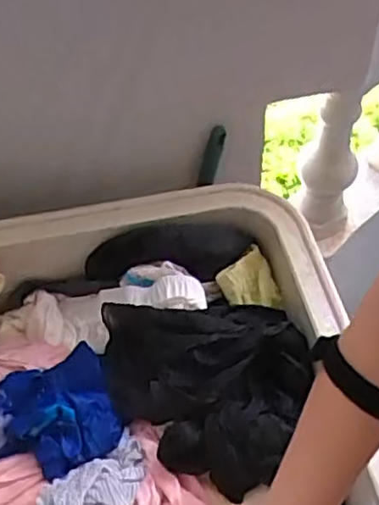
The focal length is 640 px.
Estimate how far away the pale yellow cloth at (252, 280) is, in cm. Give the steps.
Opposite edges: (247, 251), (282, 307)
Physical size: about 8.6 cm
Size in pixels = sqrt((282 - 247)^2 + (307 - 251)^2) = 66 px
Distance = focal length * physical size / size in pixels = 640 * 8.6 / 66 = 83.4 cm
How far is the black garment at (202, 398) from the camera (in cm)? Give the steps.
Opposite edges: (107, 378), (313, 378)
Physical size: about 23.7 cm
Size in pixels = 313 - 107 = 206 px
Distance = focal length * physical size / size in pixels = 640 * 23.7 / 206 = 73.6 cm
